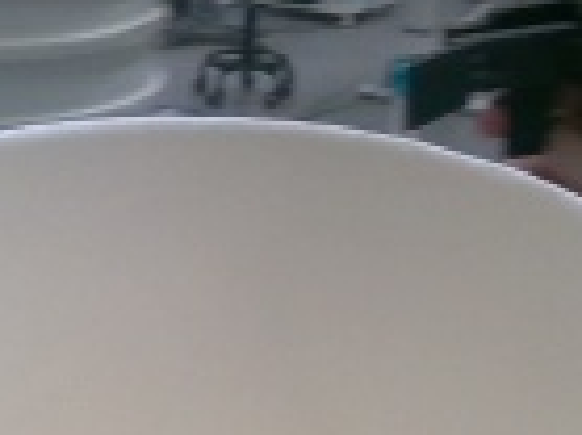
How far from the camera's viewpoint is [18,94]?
174 millimetres

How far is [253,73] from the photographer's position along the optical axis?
11.984ft

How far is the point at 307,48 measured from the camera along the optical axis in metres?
4.176

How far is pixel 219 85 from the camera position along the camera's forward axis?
355.1 cm

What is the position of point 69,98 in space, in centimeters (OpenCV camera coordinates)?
(-4.4, -2.4, 18.0)

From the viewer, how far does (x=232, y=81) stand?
11.764 ft

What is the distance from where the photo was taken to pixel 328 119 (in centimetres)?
329.2

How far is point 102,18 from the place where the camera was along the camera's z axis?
18.3 cm

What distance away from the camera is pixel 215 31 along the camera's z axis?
421.3 centimetres

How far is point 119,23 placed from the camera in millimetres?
186
